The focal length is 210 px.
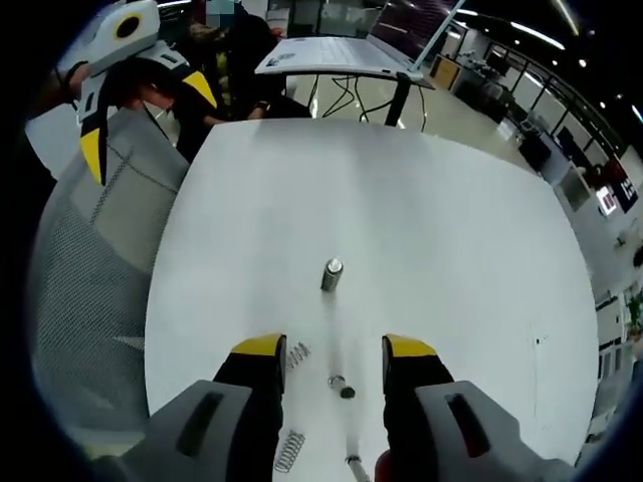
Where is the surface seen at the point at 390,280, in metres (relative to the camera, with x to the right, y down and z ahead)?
(0.070, 0.041, 0.237)

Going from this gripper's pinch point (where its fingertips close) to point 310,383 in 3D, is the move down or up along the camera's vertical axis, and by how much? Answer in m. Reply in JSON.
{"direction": "down", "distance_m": 0.072}

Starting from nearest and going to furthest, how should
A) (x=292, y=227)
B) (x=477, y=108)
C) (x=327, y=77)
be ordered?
(x=292, y=227) → (x=327, y=77) → (x=477, y=108)

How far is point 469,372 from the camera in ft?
0.61

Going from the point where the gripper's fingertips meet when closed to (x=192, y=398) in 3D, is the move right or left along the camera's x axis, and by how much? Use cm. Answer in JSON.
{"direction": "left", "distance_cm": 5.0}

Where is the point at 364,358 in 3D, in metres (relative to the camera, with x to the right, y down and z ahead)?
(0.035, 0.115, 0.193)

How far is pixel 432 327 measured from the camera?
0.21 metres

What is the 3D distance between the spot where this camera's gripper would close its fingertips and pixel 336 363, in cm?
8.3

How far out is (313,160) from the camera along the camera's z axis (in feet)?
1.04

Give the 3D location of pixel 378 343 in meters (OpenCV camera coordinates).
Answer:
(0.051, 0.103, 0.201)

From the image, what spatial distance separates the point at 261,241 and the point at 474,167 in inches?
18.88

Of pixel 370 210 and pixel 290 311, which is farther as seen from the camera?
pixel 370 210

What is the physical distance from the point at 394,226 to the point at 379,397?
210mm

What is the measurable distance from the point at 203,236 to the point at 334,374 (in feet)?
0.72

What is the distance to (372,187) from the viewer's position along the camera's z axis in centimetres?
30.3

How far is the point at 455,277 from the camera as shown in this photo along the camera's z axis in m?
0.25

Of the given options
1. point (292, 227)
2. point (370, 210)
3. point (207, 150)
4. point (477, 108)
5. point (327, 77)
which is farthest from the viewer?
point (477, 108)

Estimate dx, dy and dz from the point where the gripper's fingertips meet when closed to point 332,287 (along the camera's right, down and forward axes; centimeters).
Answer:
(-0.2, -1.9, 8.7)

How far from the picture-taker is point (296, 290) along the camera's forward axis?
220mm

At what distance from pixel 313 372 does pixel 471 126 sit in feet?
11.77

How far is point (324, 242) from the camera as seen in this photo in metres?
0.25

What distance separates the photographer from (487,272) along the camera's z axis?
0.848 ft

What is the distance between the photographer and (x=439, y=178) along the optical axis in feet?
1.12

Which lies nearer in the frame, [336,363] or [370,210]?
[336,363]

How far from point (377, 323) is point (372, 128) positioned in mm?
375

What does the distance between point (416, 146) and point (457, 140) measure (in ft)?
7.40

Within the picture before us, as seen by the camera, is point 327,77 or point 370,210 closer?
point 370,210
